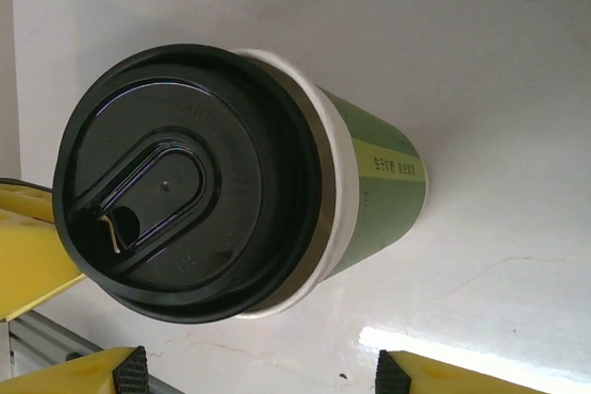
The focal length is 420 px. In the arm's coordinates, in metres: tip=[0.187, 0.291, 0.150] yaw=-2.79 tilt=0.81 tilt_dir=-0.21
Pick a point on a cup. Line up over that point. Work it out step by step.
Cup: pixel (237, 178)
Spot straight below the gripper: (456, 276)
Gap right in the image ≈ -0.015 m
Gap up in the image ≈ 0.044 m
Image right, in the arm's axes = (cos(yaw), sin(yaw)) = (cos(-2.79), sin(-2.79)) = (-0.939, -0.344)
Image up, in the arm's axes = (-sin(yaw), cos(yaw)) = (0.344, -0.939)
Move = gap right × image right + gap up × image up = -0.015 × (-0.939, -0.344) + 0.044 × (0.344, -0.939) = (0.029, -0.036) m
Target = tip + move = (0.187, 0.291) + (0.029, -0.036) = (0.216, 0.255) m
Length of the move = √(0.029² + (-0.036)²) = 0.046 m
Already lined up (within 0.02 m)? 0.046 ≥ 0.02, so no
